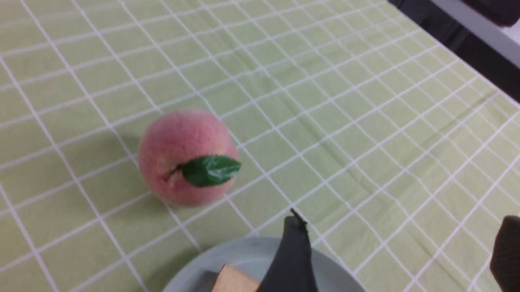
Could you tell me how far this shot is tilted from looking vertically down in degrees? ~40 degrees
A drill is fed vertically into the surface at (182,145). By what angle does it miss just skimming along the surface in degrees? ~50 degrees
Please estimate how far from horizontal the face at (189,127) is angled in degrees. ~14 degrees
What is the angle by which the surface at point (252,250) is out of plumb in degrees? ~52 degrees
